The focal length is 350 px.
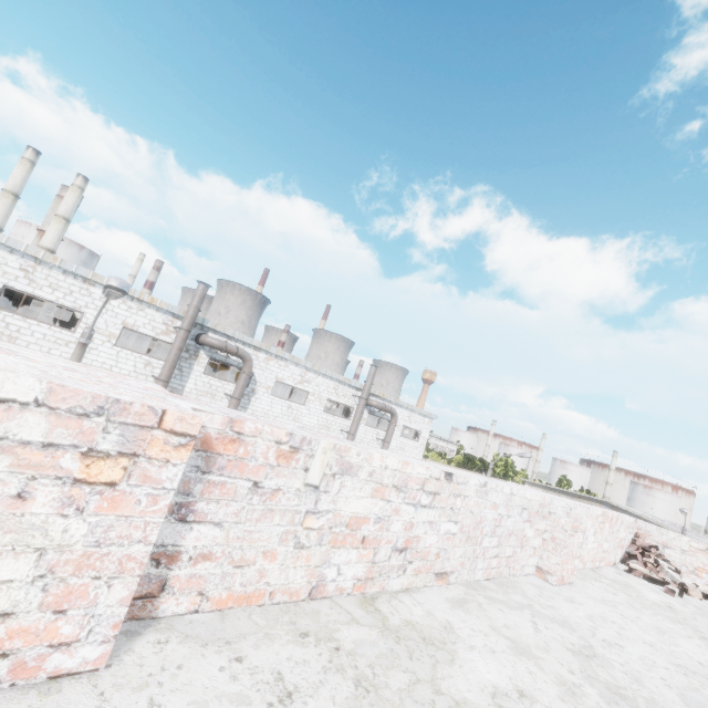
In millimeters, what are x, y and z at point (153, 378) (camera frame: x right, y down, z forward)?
(-10590, 1313, 18672)

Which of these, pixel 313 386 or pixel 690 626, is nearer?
pixel 690 626

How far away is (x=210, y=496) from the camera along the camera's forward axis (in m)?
1.45

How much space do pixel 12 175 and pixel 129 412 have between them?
8430cm

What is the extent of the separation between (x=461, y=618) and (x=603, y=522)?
4.19m

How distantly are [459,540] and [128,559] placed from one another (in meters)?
2.32

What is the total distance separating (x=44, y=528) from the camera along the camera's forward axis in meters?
0.96

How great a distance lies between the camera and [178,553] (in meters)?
1.39

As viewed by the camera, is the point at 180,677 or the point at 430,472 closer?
the point at 180,677

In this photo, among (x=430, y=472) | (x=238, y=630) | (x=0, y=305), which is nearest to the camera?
(x=238, y=630)

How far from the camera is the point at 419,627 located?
193 cm

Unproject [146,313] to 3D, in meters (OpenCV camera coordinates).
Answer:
(-10.67, -2.08, 18.20)

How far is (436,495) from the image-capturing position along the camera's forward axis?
2.44 m

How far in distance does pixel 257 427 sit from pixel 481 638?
5.96ft

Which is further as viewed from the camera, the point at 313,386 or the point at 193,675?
the point at 313,386

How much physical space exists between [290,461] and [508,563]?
273cm

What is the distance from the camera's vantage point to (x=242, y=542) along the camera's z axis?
5.10 ft

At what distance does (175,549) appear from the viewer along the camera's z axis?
54.2 inches

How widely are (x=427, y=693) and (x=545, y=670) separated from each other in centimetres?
94

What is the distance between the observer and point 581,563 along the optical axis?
4621 millimetres

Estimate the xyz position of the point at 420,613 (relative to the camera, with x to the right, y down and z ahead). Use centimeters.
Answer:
(39, 153, 209)

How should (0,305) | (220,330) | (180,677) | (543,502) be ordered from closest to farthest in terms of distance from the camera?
(180,677), (543,502), (220,330), (0,305)

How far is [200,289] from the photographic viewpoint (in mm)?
18578
